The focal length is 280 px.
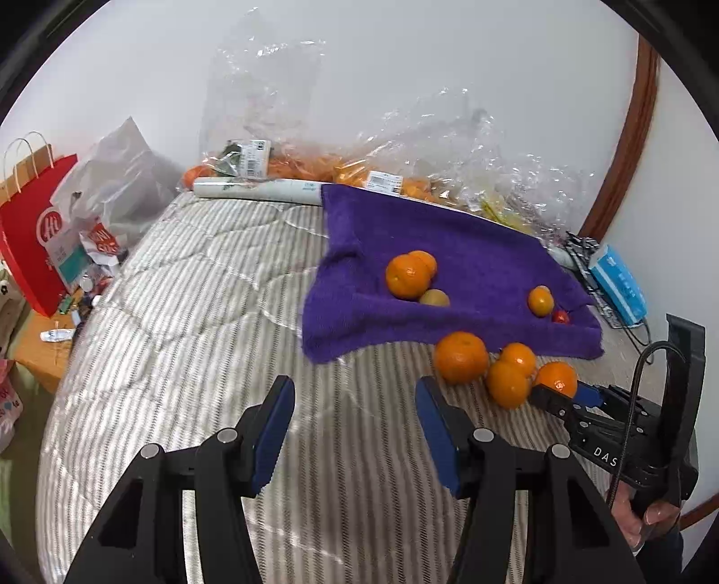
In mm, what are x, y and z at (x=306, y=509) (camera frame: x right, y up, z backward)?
(-27, -111, -125)

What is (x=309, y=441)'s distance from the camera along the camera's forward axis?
15.6cm

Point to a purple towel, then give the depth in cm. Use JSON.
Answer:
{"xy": [450, 234], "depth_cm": 36.4}

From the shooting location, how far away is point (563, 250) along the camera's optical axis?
1.337 feet

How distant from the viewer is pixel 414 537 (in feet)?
0.393

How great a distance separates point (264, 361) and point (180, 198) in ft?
1.036

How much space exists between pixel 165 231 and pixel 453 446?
357 mm

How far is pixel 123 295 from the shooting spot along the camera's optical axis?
0.196 metres

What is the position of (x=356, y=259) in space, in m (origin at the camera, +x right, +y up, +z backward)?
(0.001, 0.043, -0.228)

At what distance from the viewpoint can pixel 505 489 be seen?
51 millimetres

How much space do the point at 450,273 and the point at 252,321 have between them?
21.9 centimetres

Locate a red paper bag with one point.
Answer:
[32,252]

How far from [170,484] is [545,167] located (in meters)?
0.599

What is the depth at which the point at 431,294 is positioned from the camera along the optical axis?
0.766 ft

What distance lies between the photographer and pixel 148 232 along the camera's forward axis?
26.7 cm

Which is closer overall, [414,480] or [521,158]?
[414,480]

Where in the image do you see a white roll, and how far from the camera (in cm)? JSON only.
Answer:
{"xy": [256, 189], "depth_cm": 33.3}

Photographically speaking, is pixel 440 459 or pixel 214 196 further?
pixel 214 196

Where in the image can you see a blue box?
(618,283)

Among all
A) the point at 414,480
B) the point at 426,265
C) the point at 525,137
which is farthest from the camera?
the point at 525,137

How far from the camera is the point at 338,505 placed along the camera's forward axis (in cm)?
13.0
